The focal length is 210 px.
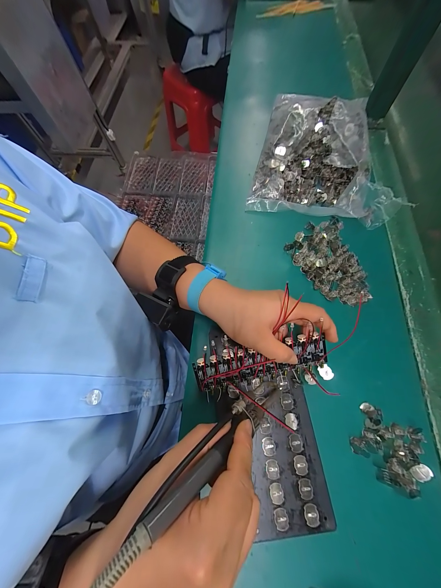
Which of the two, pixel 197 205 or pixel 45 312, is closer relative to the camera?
pixel 45 312

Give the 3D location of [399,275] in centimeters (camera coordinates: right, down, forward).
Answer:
(27.2, -2.8, 32.3)

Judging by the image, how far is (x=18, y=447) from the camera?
0.452ft

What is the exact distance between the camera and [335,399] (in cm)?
27.0

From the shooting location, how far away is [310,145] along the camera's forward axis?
39.1 cm

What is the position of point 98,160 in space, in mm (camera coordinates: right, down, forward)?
(-791, -866, 1383)

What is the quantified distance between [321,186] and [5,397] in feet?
1.625

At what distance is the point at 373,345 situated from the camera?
0.955 feet

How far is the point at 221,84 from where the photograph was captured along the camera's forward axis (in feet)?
3.286

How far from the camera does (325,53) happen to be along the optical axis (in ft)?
2.052

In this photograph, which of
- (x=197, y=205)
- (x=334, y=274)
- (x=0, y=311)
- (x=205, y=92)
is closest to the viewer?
(x=0, y=311)

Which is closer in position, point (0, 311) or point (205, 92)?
point (0, 311)

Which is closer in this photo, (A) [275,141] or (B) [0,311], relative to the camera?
(B) [0,311]

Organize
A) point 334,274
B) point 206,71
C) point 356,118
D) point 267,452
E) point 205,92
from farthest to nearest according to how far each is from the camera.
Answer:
point 205,92
point 206,71
point 356,118
point 334,274
point 267,452

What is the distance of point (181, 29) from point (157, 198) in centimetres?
95.6

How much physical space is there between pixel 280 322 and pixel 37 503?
0.231 meters

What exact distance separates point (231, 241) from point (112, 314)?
0.242m

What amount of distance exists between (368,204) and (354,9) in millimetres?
787

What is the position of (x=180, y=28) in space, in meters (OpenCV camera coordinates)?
(-0.187, -1.258, 1.006)

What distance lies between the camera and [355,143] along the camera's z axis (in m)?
0.363

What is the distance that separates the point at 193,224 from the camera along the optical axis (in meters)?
0.713

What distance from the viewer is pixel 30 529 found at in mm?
133

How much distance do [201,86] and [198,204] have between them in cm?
82.6
